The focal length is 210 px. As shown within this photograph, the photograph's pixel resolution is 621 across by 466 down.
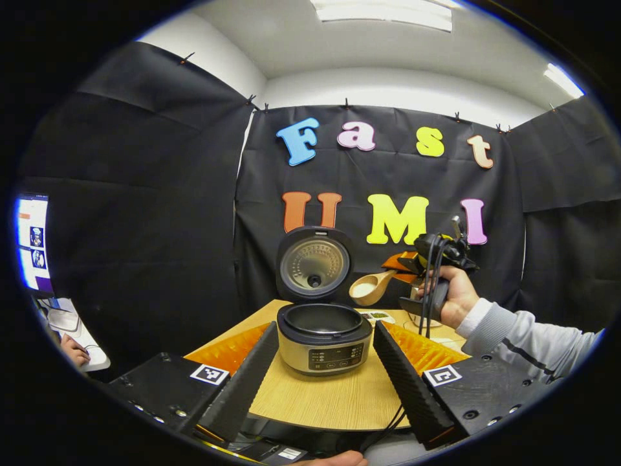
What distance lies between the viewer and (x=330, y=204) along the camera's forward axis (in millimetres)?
1033

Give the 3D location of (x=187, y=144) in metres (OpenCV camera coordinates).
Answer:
(-0.578, -0.455, 0.746)

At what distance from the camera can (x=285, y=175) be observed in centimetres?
109.0

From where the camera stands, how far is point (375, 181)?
3.291ft

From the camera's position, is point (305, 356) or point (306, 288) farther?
point (306, 288)

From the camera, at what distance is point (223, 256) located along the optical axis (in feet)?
3.245

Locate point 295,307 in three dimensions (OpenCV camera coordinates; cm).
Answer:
(-4.3, 21.8, 50.7)

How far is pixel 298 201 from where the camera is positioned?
41.64 inches

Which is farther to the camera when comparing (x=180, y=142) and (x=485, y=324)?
(x=180, y=142)

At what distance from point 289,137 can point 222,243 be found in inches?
30.46

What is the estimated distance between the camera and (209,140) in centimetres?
85.3

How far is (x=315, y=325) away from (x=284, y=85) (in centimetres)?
180.6

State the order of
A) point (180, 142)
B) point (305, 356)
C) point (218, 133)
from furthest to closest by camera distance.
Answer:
point (218, 133) > point (180, 142) > point (305, 356)

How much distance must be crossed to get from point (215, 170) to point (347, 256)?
81.2 cm

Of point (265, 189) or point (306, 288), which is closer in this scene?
point (306, 288)

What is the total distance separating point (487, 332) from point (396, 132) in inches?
47.07

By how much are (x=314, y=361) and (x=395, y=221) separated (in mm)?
832

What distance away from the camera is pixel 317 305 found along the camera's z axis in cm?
53.7

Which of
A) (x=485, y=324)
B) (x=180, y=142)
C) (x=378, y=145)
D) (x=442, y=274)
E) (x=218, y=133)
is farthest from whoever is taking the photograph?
(x=378, y=145)

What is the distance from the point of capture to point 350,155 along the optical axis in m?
1.034

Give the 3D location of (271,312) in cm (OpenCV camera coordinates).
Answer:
(-16.4, 36.1, 76.3)

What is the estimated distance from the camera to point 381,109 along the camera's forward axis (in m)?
1.020

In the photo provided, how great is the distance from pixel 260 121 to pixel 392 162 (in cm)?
87.6
